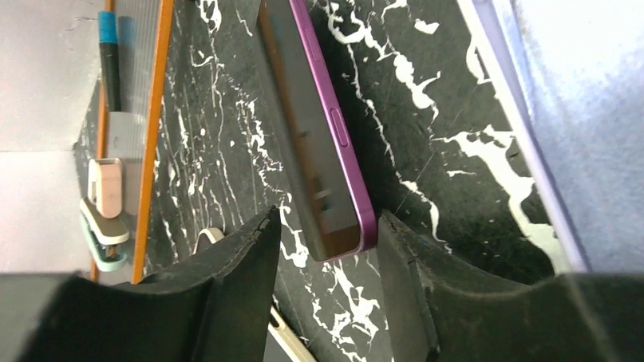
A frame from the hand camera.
[INFO] the phone at pixel (337, 216) lateral position vs fingertips: 0.2 inches right
[INFO] distance from camera to the phone at pixel (337, 216): 5.8 inches
